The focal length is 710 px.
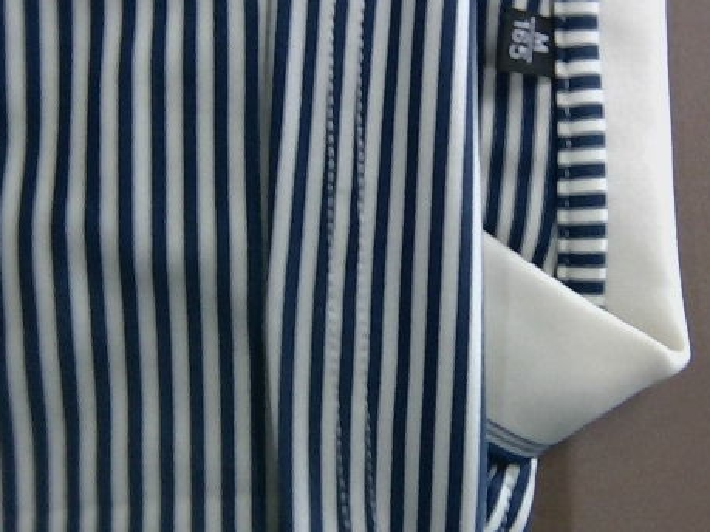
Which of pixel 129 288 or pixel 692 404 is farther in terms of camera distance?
pixel 692 404

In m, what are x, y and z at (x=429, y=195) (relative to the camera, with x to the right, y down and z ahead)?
(0.015, -0.015, 0.148)

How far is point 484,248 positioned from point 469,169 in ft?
0.063

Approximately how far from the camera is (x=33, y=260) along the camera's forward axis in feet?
0.476

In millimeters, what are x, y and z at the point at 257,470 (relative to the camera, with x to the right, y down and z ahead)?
(-21, 43, 154)

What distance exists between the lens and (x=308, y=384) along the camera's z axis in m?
0.150

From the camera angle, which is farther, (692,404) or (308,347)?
(692,404)

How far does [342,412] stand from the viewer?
152mm

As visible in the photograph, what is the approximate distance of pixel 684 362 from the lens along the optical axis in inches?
6.14

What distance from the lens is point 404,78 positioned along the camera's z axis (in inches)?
5.82

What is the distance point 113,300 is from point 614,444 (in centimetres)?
11.8

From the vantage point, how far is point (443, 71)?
0.146 m

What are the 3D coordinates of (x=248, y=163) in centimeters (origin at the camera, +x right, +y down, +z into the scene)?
(-2.2, -2.2, 15.1)

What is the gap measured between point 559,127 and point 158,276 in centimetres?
9.3

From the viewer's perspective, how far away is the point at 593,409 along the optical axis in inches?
6.17

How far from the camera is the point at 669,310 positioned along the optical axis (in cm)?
16.0

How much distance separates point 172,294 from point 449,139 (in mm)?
65

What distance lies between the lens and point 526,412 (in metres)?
0.157

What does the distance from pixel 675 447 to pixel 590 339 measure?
41 millimetres

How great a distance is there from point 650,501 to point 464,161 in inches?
3.72

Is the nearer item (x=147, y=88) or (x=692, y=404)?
(x=147, y=88)
